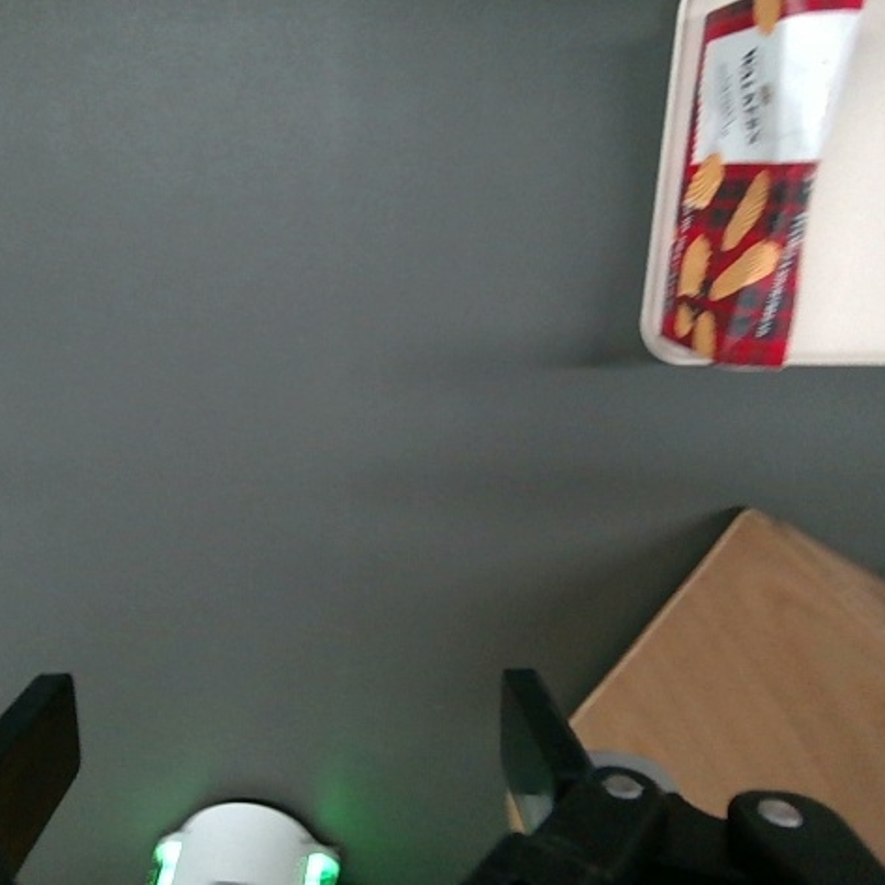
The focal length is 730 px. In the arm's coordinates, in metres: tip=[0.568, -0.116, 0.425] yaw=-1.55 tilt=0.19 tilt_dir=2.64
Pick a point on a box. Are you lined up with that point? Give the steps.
Box: at (758, 184)
Going straight down, the gripper lands at: (368, 337)
Gap right in the image ≈ 0.234 m
Gap up in the image ≈ 0.107 m
Image right, in the arm's axes = (cos(yaw), sin(yaw)) = (cos(-1.55), sin(-1.55)) = (0.021, -1.000)
Image up, in the arm's axes = (-sin(yaw), cos(yaw)) = (1.000, 0.021)
Move = gap right * image right + gap up * image up = 0.234 * (0.021, -1.000) + 0.107 * (1.000, 0.021) = (0.112, -0.232) m
Goal = tip + move = (0.568, -0.116) + (0.112, -0.232) = (0.680, -0.348) m
Length of the move = sqrt(0.112^2 + (-0.232)^2) = 0.258 m
Lined up (within 0.02 m)? 0.258 >= 0.02, so no
